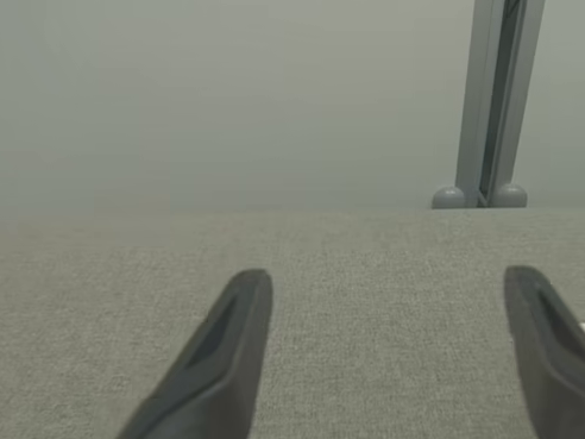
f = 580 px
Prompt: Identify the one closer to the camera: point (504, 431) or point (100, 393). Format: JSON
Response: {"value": "point (504, 431)"}

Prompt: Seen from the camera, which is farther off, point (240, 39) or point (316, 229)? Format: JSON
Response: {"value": "point (240, 39)"}

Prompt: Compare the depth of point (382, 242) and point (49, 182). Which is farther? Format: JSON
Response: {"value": "point (49, 182)"}

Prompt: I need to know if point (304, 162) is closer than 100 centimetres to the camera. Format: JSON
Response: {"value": true}

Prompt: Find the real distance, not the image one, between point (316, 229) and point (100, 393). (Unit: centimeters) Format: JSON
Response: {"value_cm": 17.0}

